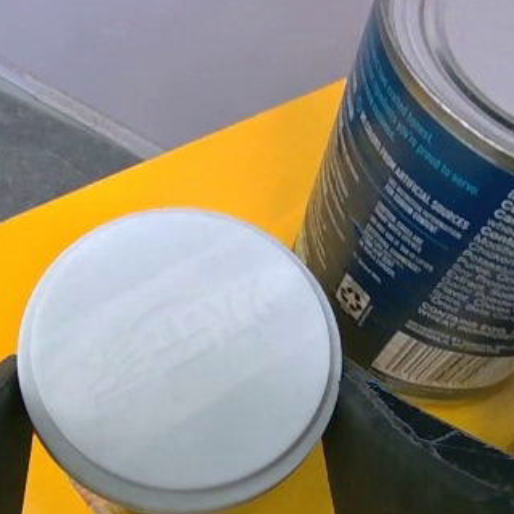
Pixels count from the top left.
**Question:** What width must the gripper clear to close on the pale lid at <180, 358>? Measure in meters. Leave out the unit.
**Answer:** 0.063

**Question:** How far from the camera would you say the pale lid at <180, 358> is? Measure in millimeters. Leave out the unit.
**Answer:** 124

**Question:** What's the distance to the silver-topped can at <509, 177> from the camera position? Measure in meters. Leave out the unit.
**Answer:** 0.105

